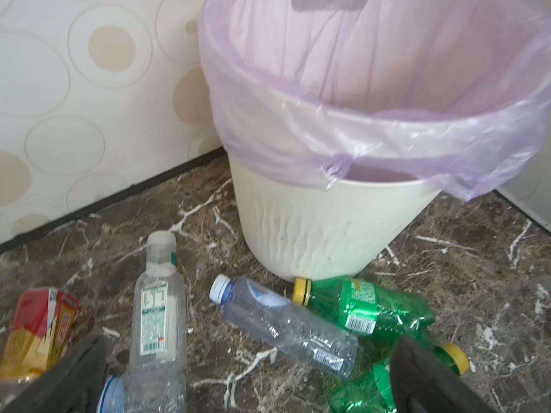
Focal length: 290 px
With respect to the pale lilac bag @ (392, 60), the bottle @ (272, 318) is positioned to the left in the frame.
the on-screen vertical direction for getting the pale lilac bag @ (392, 60) to the round cream-white ribbed plastic bin @ (315, 234) is down
Considering only the image's vertical axis, the way the pale lilac bag @ (392, 60) lies from the bottle is up.
